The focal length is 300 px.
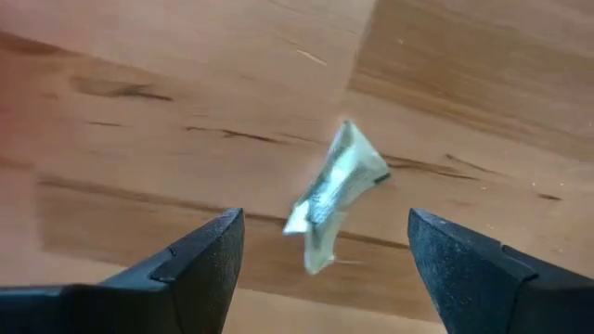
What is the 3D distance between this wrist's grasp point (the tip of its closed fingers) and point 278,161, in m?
0.029

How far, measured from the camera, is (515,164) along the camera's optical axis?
4.61 inches

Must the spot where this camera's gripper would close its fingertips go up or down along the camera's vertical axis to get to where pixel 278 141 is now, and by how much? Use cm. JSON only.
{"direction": "up", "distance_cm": 2.8}

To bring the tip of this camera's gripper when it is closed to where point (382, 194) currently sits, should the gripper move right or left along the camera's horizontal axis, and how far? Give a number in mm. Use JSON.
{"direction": "right", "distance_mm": 22}

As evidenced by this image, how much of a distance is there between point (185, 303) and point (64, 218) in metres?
0.094

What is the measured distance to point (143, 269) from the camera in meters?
0.064

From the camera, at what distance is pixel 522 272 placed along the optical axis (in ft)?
0.203

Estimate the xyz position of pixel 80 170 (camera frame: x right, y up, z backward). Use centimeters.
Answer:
(-8.4, -0.1, -11.3)

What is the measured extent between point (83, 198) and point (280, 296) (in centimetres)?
9.6

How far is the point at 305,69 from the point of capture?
99 mm

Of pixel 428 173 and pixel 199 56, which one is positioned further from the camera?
pixel 428 173

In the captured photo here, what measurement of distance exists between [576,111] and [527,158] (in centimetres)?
2.2

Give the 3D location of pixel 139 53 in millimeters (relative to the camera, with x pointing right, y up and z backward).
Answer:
(-51, 37, -95)

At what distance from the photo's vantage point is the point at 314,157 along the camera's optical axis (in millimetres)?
114

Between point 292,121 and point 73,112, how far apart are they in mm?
76

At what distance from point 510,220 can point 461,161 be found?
0.132 ft

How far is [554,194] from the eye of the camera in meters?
0.124

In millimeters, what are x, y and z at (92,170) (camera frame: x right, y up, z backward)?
(-79, -1, -113)

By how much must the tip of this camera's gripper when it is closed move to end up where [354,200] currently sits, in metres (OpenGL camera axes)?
(0.011, 0.006, -0.013)

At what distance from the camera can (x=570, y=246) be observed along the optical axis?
136mm

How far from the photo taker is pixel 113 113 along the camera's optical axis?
0.341 ft

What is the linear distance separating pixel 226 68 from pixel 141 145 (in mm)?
43

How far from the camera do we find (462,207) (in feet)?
0.412

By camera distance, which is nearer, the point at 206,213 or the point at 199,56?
the point at 199,56

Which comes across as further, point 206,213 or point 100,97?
point 206,213
